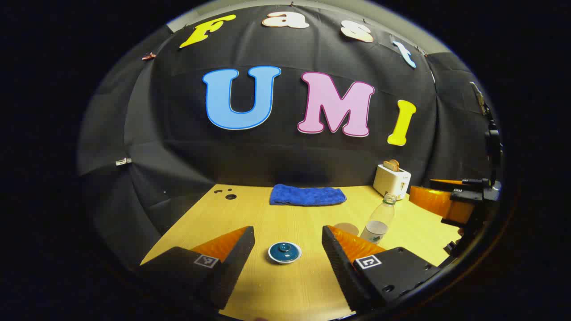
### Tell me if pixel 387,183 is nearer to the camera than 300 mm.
no

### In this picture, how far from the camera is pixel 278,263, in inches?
about 10.9 in

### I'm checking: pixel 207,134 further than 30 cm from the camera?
yes

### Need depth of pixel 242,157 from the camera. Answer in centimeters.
about 63.3 cm

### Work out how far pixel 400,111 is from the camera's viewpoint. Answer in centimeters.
about 54.5 cm

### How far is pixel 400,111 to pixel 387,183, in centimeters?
about 46.5 cm

